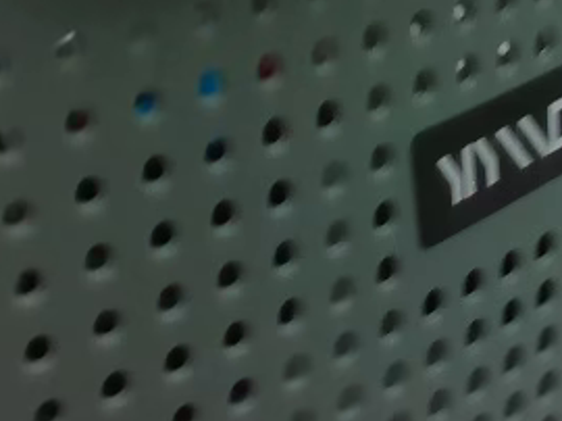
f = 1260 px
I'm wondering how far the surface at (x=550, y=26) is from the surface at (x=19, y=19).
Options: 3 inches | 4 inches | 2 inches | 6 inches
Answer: 4 inches
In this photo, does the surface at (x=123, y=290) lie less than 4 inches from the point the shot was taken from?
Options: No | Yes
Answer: No
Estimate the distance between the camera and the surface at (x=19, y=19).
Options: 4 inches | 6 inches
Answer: 6 inches
